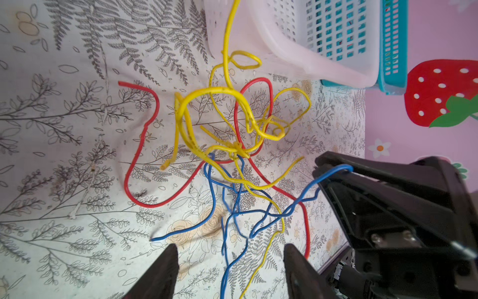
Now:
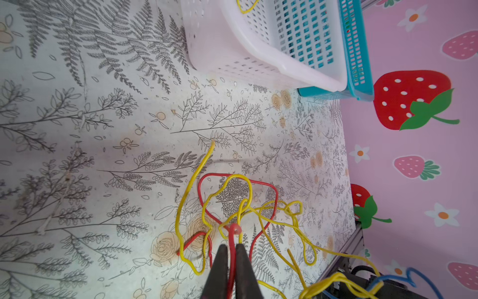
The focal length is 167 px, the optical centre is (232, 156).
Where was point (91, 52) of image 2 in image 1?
[111, 43]
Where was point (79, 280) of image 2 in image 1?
[105, 259]
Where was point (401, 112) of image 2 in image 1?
[434, 107]
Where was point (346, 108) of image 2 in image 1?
[372, 99]
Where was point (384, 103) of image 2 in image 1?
[416, 96]
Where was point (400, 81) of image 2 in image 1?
[440, 71]
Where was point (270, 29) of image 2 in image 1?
[297, 8]
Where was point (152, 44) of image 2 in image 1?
[171, 31]
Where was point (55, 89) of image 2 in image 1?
[79, 82]
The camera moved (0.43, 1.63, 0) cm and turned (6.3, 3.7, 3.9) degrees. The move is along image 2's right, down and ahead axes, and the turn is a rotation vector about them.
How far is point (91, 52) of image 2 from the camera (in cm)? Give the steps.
Same point in image 1: (111, 43)
Lens distortion: small, but non-square pixels can throw off triangulation
Depth ≈ 14.0 cm
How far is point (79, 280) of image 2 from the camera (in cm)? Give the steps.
Same point in image 1: (105, 259)
Lens distortion: small, but non-square pixels can throw off triangulation
Depth ≈ 12.3 cm
